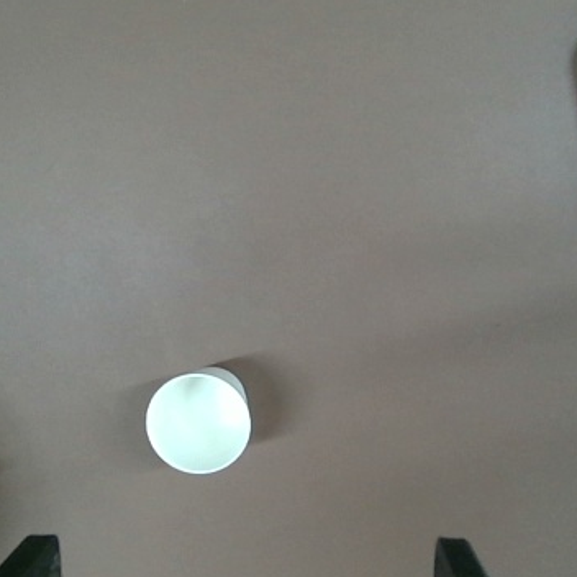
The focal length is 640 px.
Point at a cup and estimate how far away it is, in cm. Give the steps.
Location: (218, 422)
Opposite edges: (185, 374), (213, 471)
Size in pixels = sqrt((213 - 185)^2 + (471 - 374)^2) = 101 px
True size: about 7.9 cm
Depth = focal length * true size / size in pixels = 640 * 7.9 / 101 = 50.1 cm
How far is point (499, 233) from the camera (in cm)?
53.1
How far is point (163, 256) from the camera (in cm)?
53.6
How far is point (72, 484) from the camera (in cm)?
56.2
